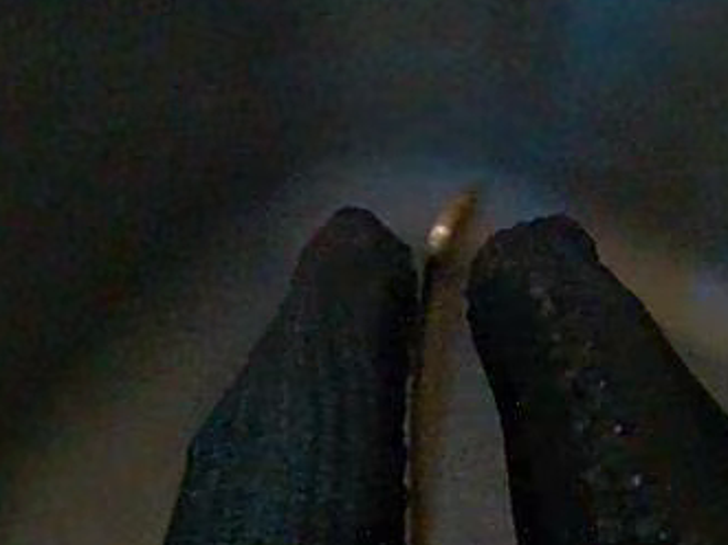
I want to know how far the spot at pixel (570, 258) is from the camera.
The depth is 8.6 centimetres.
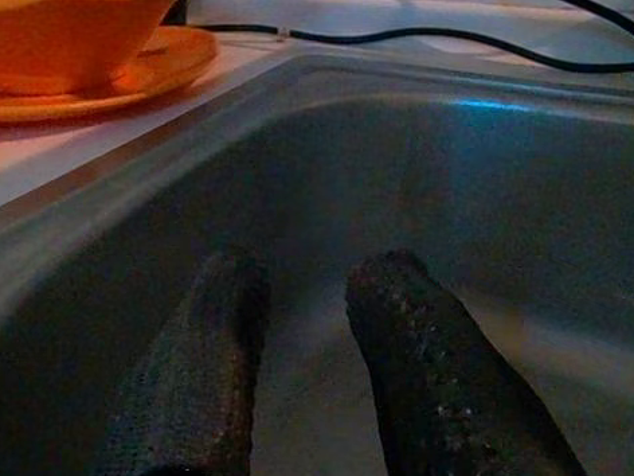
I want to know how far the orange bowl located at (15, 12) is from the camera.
The depth is 22.0 centimetres.
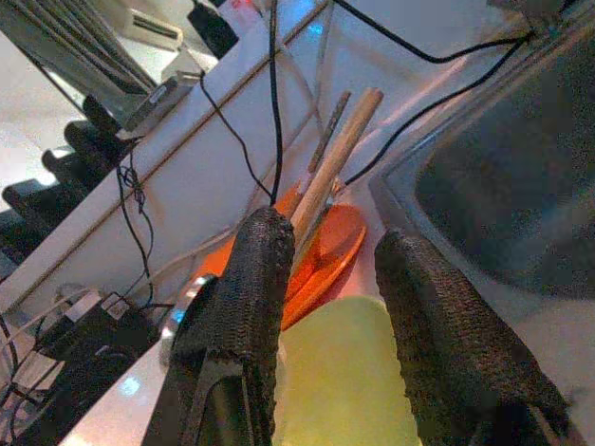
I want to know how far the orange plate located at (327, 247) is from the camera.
The depth is 35.4 centimetres.
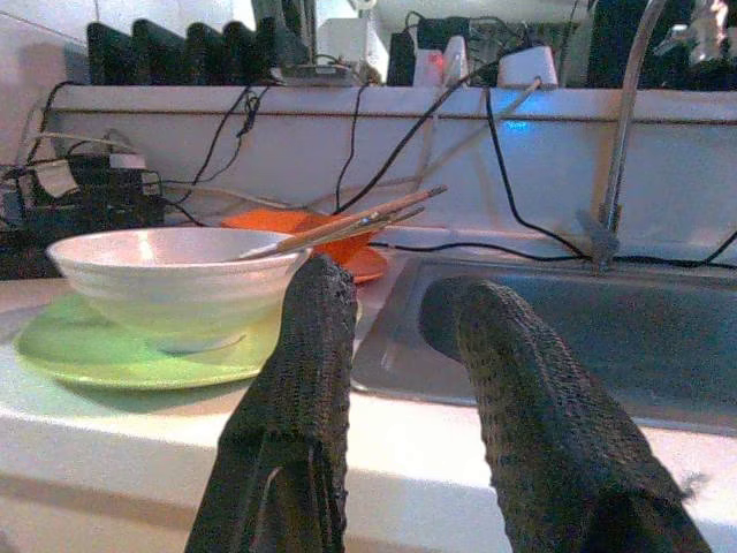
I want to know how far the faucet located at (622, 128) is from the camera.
The depth is 55.9 centimetres.
